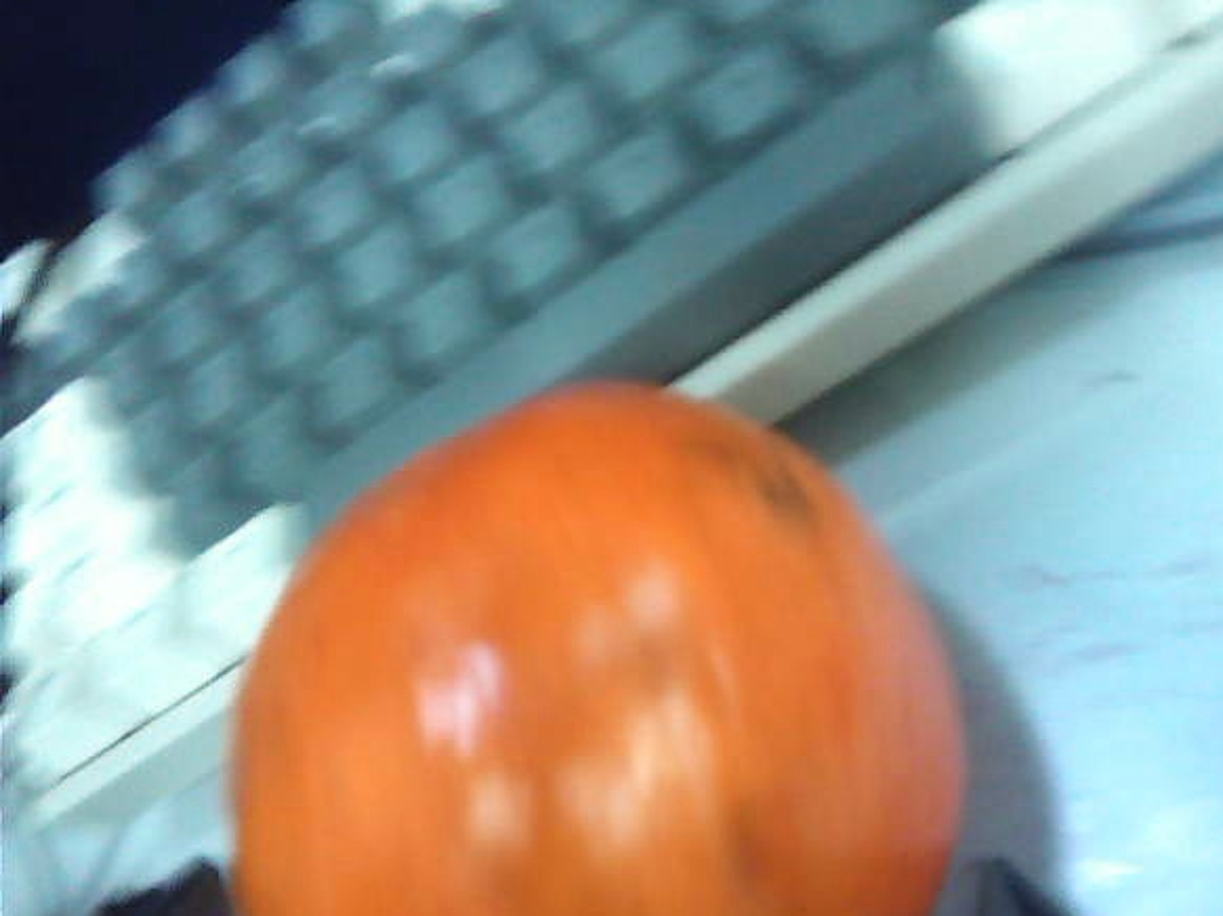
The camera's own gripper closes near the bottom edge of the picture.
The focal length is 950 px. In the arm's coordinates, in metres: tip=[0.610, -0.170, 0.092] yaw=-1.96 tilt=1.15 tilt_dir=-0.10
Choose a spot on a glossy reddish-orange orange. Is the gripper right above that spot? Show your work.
Glossy reddish-orange orange: at (599, 696)
Spot straight below the gripper: (596, 871)
Error right in the picture ≈ 0.015 m
Error up in the picture ≈ 0.008 m
Picture right, in the arm's axes = (cos(yaw), sin(yaw)) = (cos(-1.96), sin(-1.96)) = (-0.379, -0.925)
Picture up, in the arm's axes = (-sin(yaw), cos(yaw)) = (0.925, -0.379)
Move = error right × picture right + error up × picture up = 0.015 × (-0.379, -0.925) + 0.008 × (0.925, -0.379) = (0.002, -0.017) m
New position = tip + move = (0.610, -0.170) + (0.002, -0.017) = (0.612, -0.187) m
Length of the move = √(0.002² + (-0.017)²) = 0.017 m
Lined up (within 0.02 m)? 0.017 < 0.02, so yes
